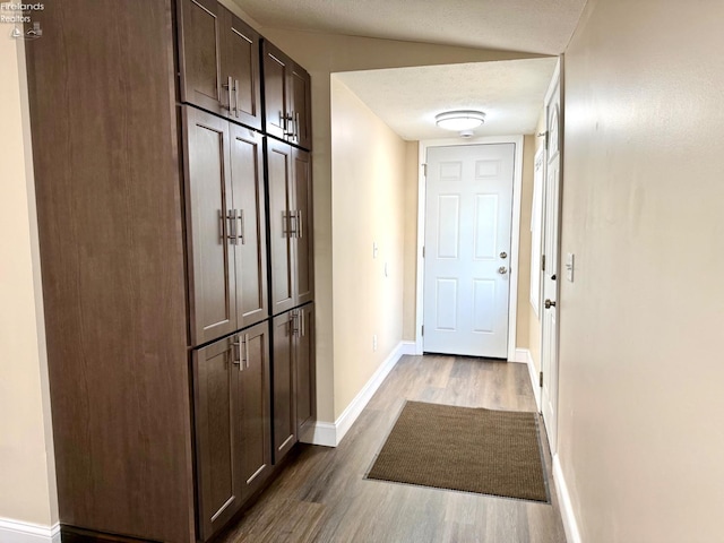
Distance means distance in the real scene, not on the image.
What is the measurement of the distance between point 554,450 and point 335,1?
99.1 inches

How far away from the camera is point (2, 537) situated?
195cm

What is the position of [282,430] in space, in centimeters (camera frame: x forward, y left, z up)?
(242, 40, -81)

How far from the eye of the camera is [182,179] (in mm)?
1642

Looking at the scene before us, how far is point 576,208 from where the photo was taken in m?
2.04

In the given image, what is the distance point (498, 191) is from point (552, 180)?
5.28ft

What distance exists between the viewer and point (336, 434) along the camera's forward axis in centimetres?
287

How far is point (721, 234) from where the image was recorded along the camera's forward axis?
0.74m

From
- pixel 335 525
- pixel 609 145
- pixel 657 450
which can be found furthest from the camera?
pixel 335 525

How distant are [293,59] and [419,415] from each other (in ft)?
7.96

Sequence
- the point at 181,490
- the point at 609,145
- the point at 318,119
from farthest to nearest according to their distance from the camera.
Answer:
the point at 318,119 → the point at 181,490 → the point at 609,145

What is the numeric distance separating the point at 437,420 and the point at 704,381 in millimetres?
2579

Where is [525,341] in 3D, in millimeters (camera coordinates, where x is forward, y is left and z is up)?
(4562, -1565, -666)

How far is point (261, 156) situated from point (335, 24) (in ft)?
2.97

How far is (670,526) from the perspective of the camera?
93 centimetres

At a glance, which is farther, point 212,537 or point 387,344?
point 387,344

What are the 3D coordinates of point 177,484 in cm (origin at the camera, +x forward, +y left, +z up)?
(175, 68, -78)

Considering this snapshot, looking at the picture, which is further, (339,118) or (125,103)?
(339,118)

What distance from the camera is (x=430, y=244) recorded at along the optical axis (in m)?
4.75

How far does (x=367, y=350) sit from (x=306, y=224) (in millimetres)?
1286

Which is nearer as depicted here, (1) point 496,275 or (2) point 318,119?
(2) point 318,119

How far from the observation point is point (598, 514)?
1502mm

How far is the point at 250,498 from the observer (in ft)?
7.49
